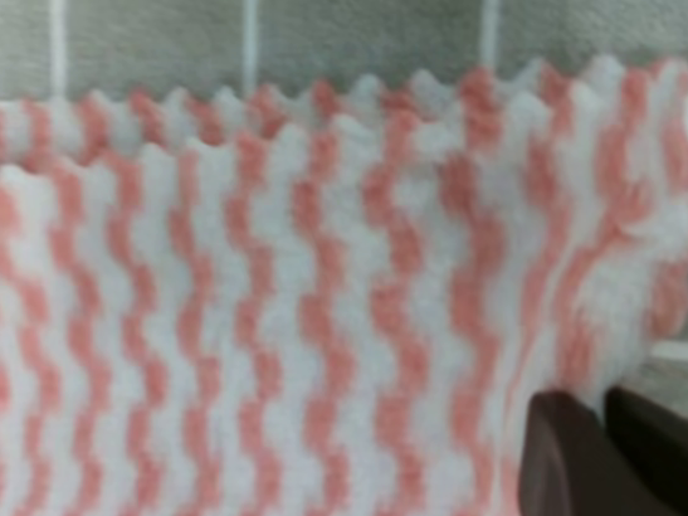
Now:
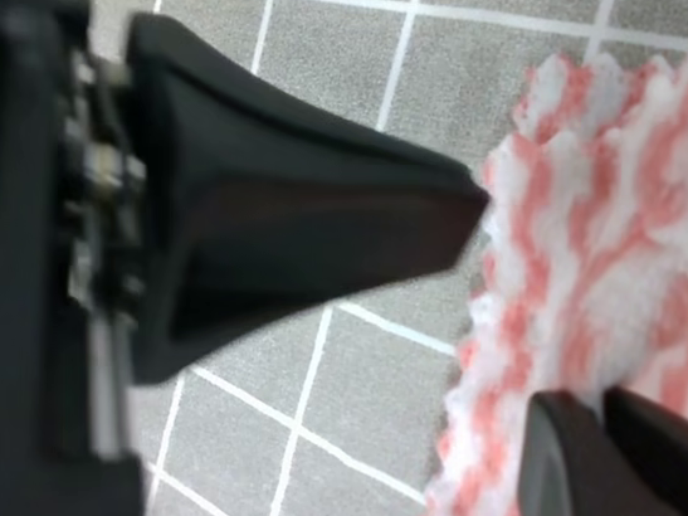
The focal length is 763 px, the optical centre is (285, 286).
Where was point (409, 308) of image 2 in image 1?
out of view
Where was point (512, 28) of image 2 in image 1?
out of view
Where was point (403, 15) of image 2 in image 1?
out of view
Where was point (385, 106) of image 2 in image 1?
out of view
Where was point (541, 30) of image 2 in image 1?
out of view
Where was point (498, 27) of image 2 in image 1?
out of view
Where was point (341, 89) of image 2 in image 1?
out of view
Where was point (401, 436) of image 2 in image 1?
out of view
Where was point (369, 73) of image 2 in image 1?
out of view
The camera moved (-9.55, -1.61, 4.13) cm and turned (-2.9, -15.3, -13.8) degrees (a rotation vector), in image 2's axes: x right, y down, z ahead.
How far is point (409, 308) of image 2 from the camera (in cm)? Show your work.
In image 1: out of view, so can't triangulate
Depth ≈ 19.6 cm
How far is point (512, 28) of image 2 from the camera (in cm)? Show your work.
In image 1: out of view, so can't triangulate
Depth ≈ 17.8 cm
